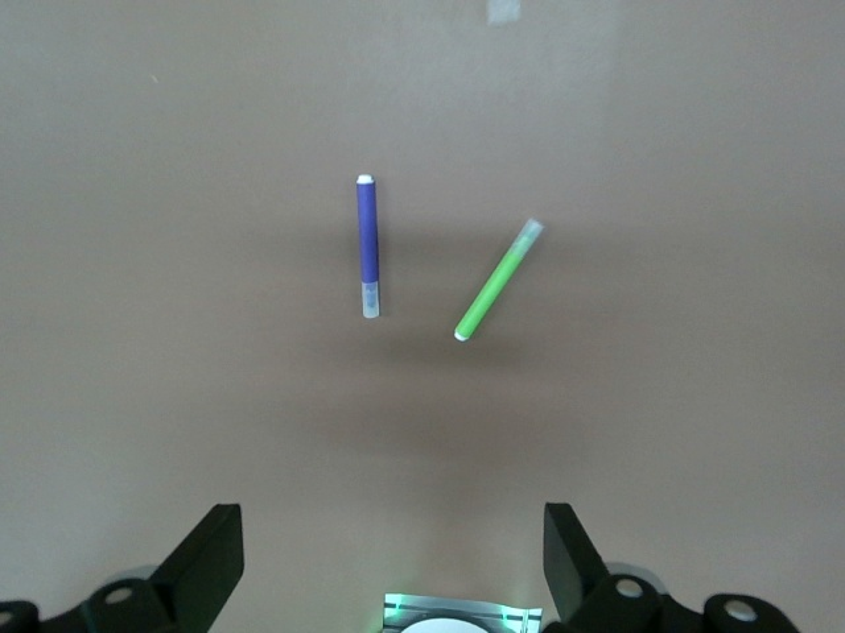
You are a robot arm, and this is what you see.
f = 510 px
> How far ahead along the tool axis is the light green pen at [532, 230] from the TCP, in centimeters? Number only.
30.0
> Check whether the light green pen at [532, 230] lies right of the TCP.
Yes
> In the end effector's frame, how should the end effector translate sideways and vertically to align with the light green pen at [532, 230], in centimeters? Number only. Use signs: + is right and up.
(10.4, 11.8)
